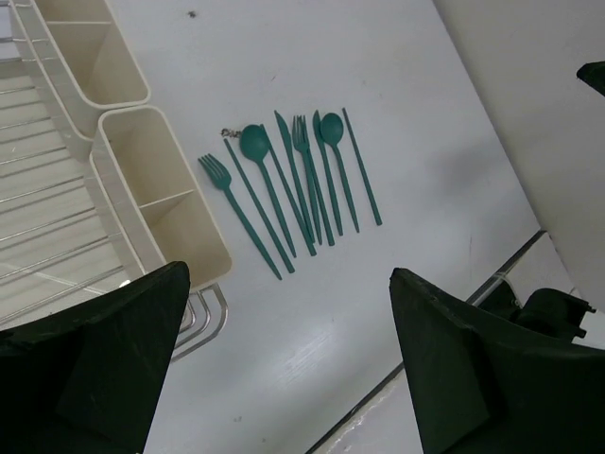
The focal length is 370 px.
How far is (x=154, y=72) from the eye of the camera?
1.452ft

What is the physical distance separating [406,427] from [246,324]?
0.271 m

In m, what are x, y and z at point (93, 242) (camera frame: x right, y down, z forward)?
(-0.197, 0.012, 0.347)

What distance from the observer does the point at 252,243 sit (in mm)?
458

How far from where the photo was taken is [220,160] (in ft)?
1.512

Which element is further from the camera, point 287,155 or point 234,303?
point 287,155

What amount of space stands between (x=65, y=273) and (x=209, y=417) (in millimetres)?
207

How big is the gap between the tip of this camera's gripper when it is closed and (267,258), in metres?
0.315

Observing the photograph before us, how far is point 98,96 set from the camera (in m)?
0.304

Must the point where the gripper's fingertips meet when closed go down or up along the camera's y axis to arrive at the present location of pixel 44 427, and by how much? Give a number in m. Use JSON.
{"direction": "down", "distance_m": 0.021}

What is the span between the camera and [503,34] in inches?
27.17

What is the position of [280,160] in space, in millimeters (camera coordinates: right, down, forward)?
(-30, -94, 502)

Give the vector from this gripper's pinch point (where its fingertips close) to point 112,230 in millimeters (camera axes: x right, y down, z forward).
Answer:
(-156, -17, 164)

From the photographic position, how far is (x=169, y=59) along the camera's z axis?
0.455 meters

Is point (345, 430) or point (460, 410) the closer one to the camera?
point (460, 410)

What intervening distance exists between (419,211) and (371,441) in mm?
347

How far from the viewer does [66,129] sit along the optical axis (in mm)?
288

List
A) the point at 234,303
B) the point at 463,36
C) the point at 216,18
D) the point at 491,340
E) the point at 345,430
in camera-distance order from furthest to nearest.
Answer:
the point at 463,36 > the point at 216,18 > the point at 345,430 > the point at 234,303 > the point at 491,340

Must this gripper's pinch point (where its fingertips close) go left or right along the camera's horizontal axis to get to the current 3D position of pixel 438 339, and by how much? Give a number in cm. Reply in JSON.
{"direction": "right", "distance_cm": 4.1}

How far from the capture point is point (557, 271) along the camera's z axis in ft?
2.472

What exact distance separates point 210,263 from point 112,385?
18.0 cm

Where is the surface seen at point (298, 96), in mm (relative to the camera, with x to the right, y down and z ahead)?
(-6, -195, 539)

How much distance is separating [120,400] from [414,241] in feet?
1.783

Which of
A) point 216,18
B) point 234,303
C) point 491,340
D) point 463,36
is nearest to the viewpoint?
point 491,340

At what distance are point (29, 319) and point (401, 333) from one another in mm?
342

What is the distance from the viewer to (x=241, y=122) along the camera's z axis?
485mm

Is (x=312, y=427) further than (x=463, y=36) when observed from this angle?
No
